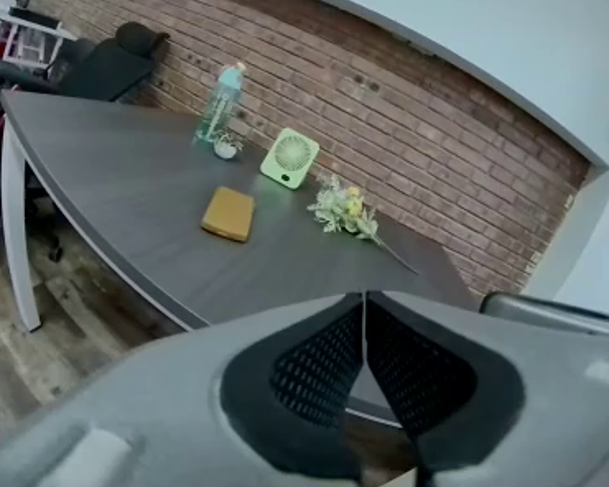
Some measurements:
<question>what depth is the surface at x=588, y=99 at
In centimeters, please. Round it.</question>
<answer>45 cm</answer>
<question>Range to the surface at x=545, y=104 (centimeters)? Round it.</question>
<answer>53 cm</answer>
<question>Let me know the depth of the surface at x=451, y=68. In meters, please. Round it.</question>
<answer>0.69 m</answer>
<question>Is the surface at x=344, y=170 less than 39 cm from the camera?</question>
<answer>nope</answer>
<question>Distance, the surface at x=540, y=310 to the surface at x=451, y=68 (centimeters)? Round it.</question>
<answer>101 cm</answer>
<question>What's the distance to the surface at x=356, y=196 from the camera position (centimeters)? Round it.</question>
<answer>70 cm</answer>
